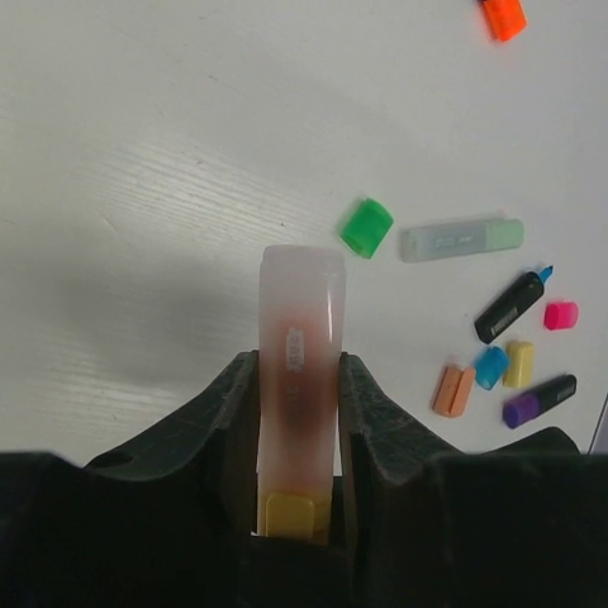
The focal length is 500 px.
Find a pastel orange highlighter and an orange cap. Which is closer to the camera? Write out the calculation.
Pastel orange highlighter: pixel (300, 278), depth ≈ 13.4 cm
Orange cap: pixel (507, 19), depth ≈ 34.3 cm
Comparison: 13.4 < 34.3
Closer: pastel orange highlighter
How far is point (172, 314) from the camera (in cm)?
26.9
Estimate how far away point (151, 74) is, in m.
0.238
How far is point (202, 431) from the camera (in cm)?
8.9
